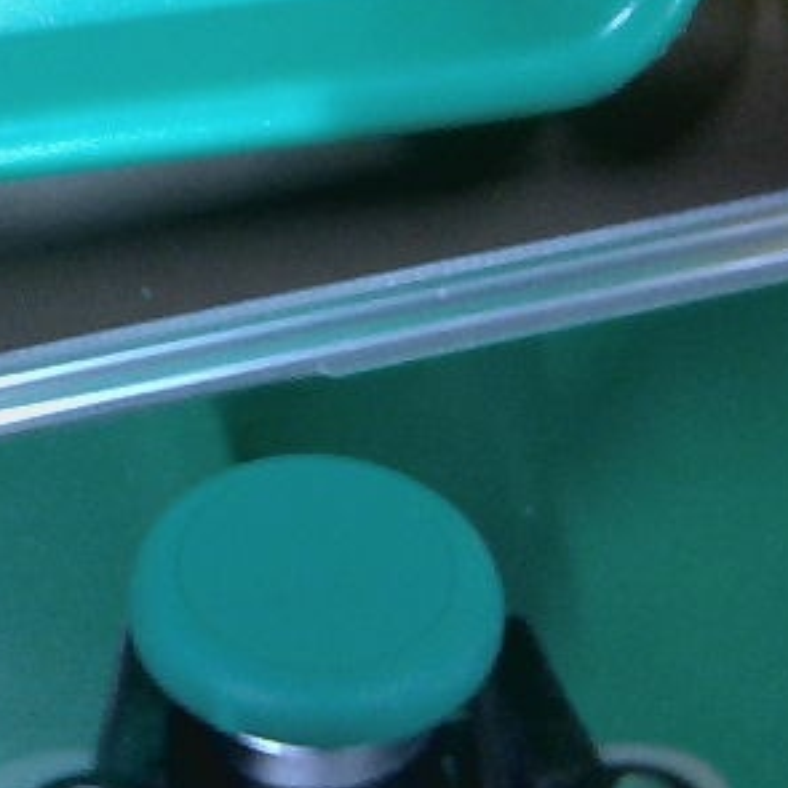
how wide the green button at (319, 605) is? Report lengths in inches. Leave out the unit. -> 1.6
